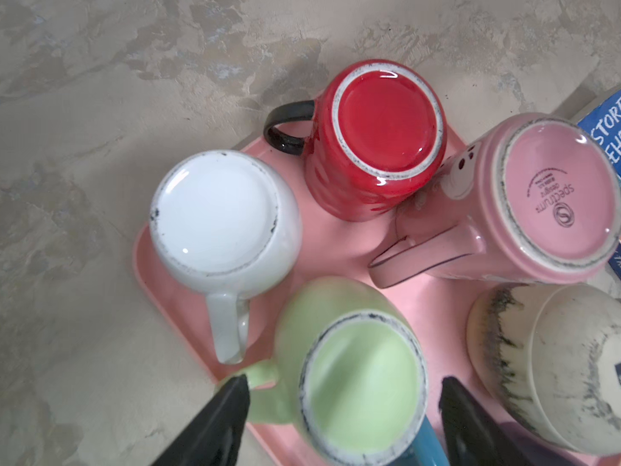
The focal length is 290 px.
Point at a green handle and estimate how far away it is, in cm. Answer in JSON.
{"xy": [268, 410], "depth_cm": 12.7}
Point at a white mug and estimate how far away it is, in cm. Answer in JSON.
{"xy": [226, 219], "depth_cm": 12.3}
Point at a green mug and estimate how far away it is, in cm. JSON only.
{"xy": [348, 373], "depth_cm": 12.1}
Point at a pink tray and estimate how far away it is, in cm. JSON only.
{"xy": [435, 302], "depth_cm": 24.0}
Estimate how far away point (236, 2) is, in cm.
26.4
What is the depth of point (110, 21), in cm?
23.8
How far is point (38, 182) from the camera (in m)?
0.205
